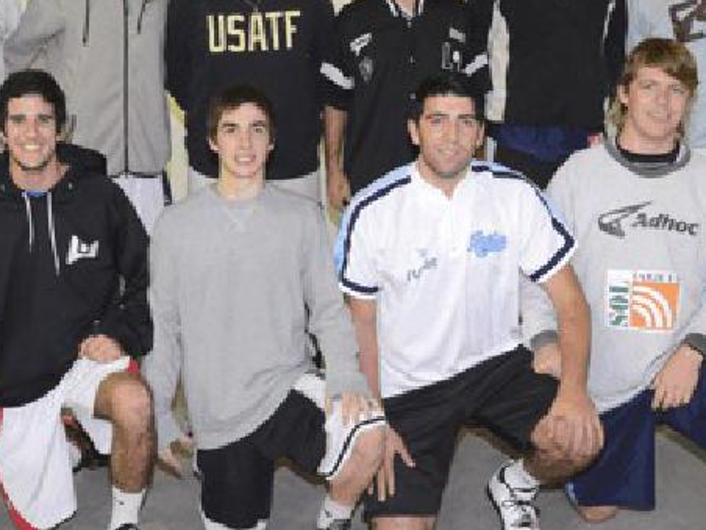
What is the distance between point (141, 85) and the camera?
4.08 meters

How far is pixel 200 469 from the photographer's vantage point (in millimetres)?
3213

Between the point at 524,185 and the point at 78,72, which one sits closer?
the point at 524,185

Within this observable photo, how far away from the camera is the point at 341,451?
9.84 feet

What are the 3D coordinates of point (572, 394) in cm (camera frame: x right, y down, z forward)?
(61, 36, 307)

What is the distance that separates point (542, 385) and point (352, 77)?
1492 mm

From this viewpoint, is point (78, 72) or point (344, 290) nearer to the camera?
point (344, 290)

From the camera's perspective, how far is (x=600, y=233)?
321 centimetres

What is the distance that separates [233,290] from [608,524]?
1355mm

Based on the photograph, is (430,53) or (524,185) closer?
(524,185)

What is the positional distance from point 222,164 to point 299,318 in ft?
1.62

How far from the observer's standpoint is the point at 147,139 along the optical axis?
4.14 meters

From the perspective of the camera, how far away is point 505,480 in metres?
3.37

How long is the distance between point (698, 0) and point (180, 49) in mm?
1929

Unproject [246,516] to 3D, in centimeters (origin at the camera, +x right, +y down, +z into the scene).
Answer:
(-31, 72, 316)

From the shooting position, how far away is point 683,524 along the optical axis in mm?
3384

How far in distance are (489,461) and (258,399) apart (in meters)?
1.13

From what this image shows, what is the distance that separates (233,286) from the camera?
309cm

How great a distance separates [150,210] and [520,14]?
1.61 m

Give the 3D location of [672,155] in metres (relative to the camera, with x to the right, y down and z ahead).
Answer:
(0.93, -0.32, 3.21)

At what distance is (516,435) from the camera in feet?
10.4
